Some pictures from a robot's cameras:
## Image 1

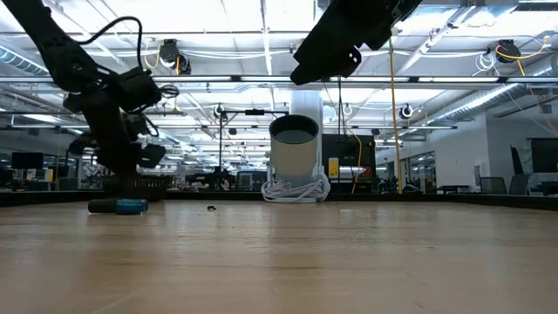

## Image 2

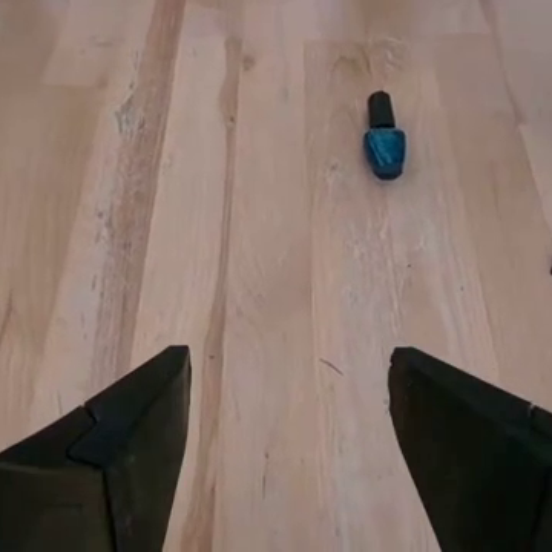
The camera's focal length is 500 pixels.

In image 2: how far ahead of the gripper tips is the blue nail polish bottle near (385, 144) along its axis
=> 21.6cm
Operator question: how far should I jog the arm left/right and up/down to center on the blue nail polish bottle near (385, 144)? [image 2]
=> 7.9cm right; 2.6cm up
